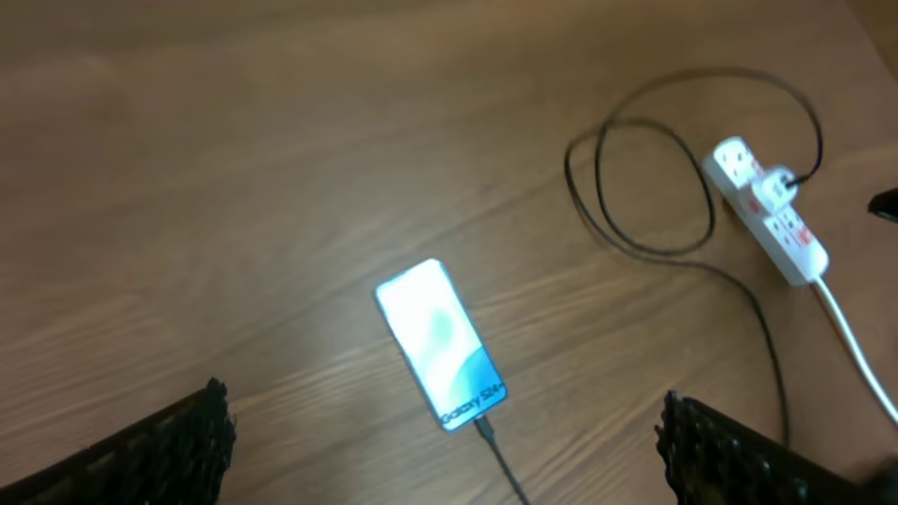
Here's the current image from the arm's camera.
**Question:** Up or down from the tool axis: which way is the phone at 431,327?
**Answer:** Down

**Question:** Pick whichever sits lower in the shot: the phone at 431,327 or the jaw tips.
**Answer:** The jaw tips

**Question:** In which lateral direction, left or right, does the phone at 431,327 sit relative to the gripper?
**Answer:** Left

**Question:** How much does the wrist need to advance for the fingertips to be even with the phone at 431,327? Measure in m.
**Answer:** 0.31 m

